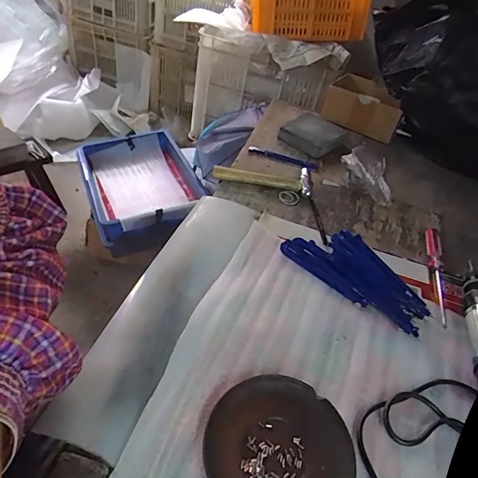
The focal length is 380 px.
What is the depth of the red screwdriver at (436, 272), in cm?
49.1
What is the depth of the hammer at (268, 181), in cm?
59.6
